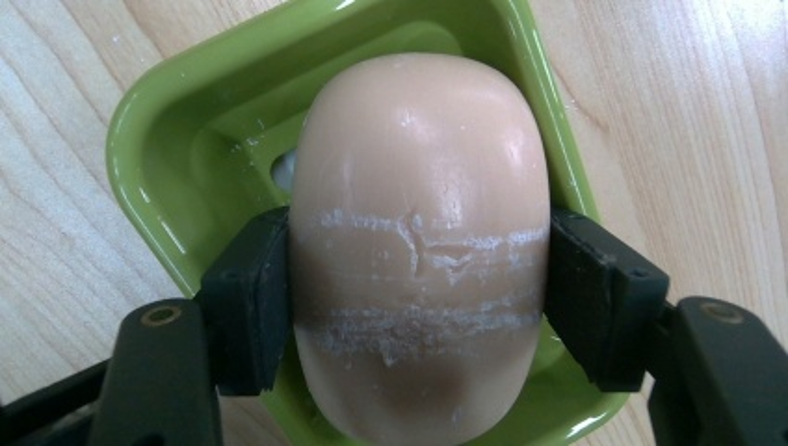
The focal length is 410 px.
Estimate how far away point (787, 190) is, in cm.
15.3
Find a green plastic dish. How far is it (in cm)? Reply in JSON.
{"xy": [209, 116], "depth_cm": 9.3}
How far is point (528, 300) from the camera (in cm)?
8.3
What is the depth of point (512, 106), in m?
0.077
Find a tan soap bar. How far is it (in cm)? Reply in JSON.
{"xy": [419, 209], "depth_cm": 7.3}
